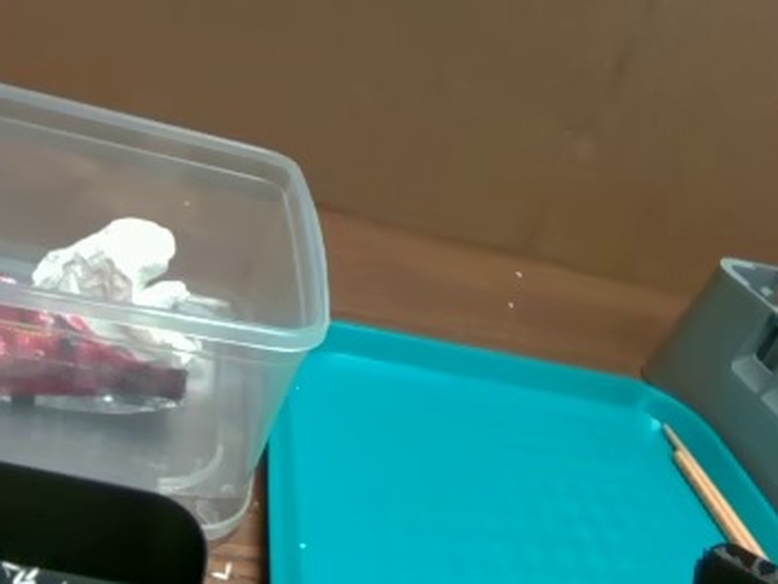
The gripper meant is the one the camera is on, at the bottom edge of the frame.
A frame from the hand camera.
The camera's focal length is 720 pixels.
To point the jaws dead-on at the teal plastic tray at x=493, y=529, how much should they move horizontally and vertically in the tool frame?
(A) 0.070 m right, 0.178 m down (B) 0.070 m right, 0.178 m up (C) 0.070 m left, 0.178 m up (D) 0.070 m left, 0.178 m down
A
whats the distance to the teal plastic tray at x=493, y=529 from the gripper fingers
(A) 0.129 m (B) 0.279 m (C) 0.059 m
B
